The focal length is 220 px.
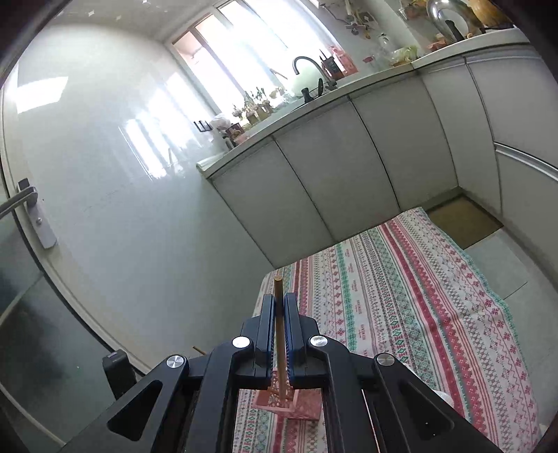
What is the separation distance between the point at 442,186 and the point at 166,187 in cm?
134.8

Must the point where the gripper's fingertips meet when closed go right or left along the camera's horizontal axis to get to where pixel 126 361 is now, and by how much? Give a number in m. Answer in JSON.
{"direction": "left", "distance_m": 0.136}

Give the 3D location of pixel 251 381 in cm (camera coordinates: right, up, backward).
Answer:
(-1.1, -5.1, -6.8)

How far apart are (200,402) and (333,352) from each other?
1.98 inches

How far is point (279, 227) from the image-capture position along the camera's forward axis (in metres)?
1.163

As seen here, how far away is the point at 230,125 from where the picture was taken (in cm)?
139.5

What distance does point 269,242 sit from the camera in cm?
122.8

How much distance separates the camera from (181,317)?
62.0 cm

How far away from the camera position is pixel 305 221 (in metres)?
1.122

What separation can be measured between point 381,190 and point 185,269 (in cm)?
95.3

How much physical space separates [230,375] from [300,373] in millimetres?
25

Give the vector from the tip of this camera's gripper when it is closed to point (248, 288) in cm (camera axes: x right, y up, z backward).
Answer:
(-15.2, -17.3, -88.6)

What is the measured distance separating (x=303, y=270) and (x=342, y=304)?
220 mm

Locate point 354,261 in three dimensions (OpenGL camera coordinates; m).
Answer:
(0.211, -0.048, -0.582)

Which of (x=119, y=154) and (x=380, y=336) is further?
(x=119, y=154)

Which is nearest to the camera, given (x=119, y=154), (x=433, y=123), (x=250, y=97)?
(x=119, y=154)

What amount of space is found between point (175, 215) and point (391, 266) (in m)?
0.763

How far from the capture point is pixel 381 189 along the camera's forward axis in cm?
96.1

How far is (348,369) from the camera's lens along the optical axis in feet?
0.203

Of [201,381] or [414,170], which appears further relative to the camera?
[414,170]

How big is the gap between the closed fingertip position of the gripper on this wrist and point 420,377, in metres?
0.310

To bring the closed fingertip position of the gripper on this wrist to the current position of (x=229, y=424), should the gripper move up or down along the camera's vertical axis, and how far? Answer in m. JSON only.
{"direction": "down", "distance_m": 0.018}

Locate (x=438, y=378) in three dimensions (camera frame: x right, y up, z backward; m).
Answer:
(0.250, -0.212, -0.220)

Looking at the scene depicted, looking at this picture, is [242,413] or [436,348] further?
[242,413]

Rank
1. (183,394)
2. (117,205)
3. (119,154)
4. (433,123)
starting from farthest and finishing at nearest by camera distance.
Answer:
(433,123)
(119,154)
(117,205)
(183,394)

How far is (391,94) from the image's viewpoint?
0.704 m

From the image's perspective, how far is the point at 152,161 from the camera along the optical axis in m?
0.734
